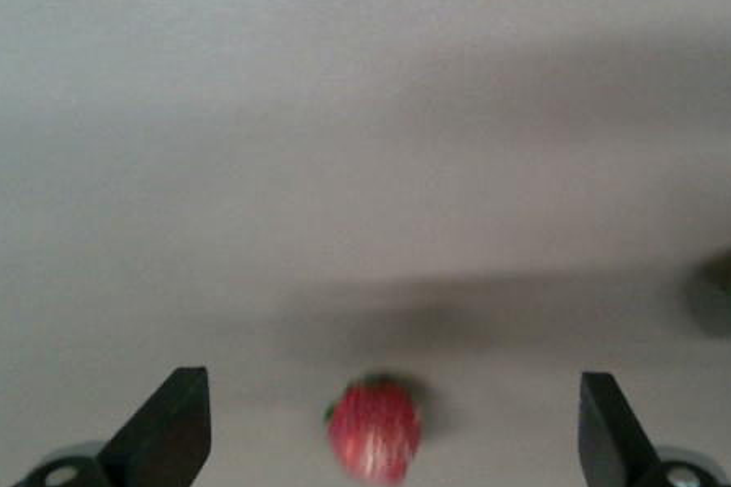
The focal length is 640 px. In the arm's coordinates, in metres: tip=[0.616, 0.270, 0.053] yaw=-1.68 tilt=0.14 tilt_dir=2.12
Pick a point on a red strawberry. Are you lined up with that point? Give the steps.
Red strawberry: pixel (375, 420)
Spot straight below the gripper: (427, 293)
Gap right in the image: about -0.016 m
Gap up in the image: about -0.038 m
Image right, in the arm's axes = (cos(yaw), sin(yaw)) = (cos(-1.68), sin(-1.68)) = (-0.109, -0.994)
Image up, in the arm's axes = (-sin(yaw), cos(yaw)) = (0.994, -0.109)
Move = gap right * image right + gap up * image up = -0.016 * (-0.109, -0.994) + (-0.038) * (0.994, -0.109) = (-0.036, 0.020) m
Target = tip + move = (0.616, 0.270) + (-0.036, 0.020) = (0.580, 0.290) m
Distance to move = sqrt((-0.036)^2 + 0.020^2) = 0.041 m
Lined up (within 0.02 m)? 0.041 >= 0.02, so no
